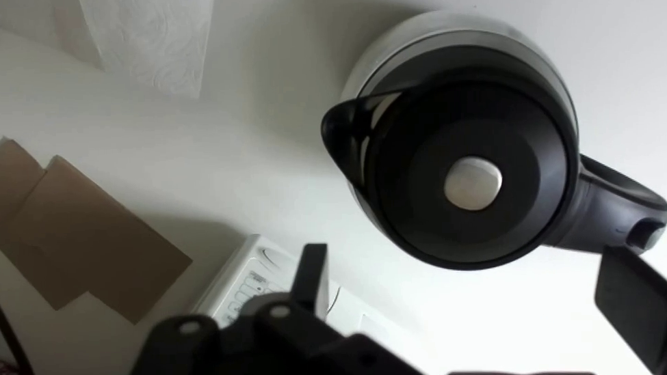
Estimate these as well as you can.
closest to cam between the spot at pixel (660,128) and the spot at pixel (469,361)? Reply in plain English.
The spot at pixel (660,128), it seems.
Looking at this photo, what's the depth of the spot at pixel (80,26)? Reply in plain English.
Somewhere near 45.1 cm.
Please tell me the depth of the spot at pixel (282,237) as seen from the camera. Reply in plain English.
It's about 51.1 cm away.
